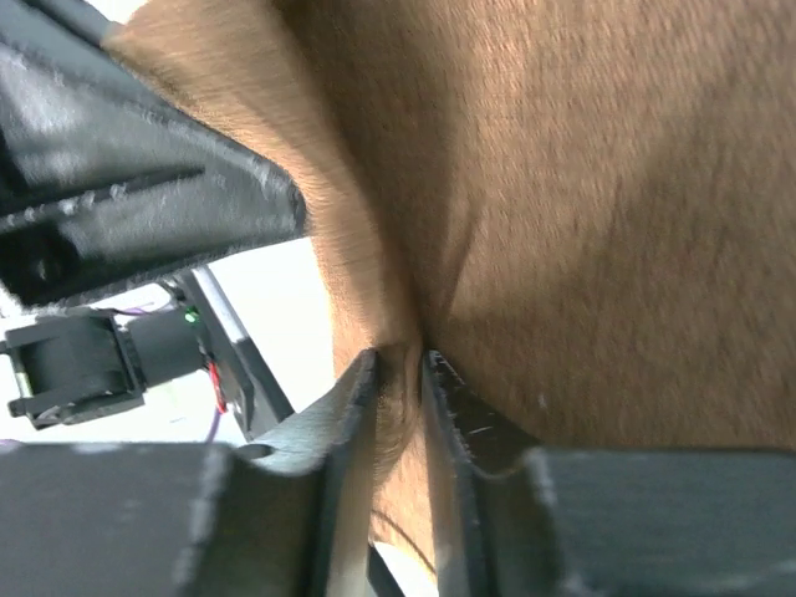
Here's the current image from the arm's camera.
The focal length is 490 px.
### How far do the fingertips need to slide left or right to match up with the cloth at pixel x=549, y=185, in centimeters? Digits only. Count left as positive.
-3.2

